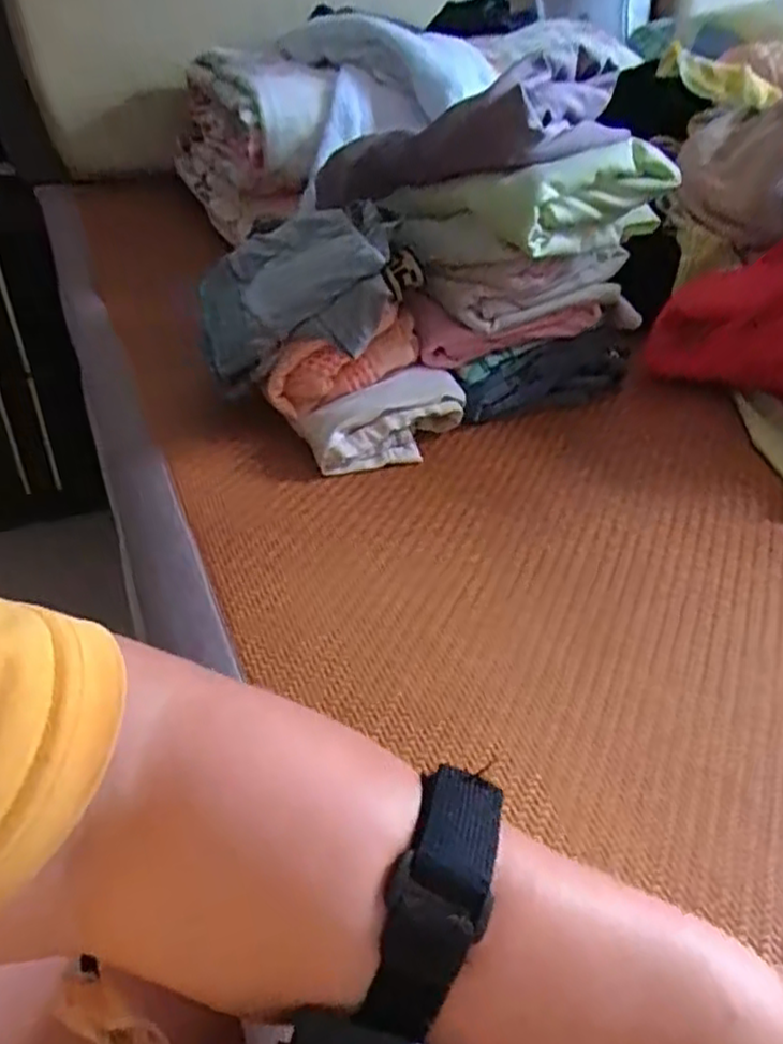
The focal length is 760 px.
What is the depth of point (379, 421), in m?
0.558
